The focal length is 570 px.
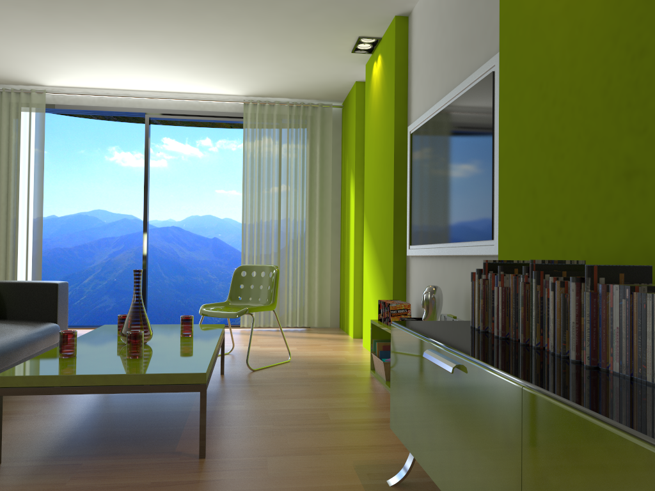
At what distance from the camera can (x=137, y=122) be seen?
12279 millimetres

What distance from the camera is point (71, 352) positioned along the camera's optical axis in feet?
8.57

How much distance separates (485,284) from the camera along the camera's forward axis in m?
1.88

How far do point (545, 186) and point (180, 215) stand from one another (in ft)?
36.7

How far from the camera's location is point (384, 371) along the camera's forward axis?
12.1 ft

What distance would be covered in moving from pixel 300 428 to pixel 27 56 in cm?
446

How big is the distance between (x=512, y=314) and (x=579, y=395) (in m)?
0.71

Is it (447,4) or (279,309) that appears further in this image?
(279,309)

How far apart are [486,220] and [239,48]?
10.3 feet

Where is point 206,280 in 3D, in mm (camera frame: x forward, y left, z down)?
(12537, 2679, 785)

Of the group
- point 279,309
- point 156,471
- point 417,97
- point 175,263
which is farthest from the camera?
point 175,263

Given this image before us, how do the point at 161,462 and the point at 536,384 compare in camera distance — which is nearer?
the point at 536,384

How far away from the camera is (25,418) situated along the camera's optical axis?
9.29 ft

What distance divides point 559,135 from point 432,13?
208cm

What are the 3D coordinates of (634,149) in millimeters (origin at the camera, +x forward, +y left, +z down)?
(1566, -847, -264)

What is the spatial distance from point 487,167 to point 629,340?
5.41 feet

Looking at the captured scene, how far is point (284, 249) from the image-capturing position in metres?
6.44

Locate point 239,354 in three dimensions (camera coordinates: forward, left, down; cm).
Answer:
(475, 74, 91)

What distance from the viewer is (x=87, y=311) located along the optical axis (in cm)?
1184

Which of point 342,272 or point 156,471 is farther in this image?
point 342,272

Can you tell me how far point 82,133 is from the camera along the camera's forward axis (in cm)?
1183

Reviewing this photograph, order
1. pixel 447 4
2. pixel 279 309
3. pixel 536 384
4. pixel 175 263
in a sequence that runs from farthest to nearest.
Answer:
pixel 175 263, pixel 279 309, pixel 447 4, pixel 536 384

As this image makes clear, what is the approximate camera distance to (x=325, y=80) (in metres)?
5.80
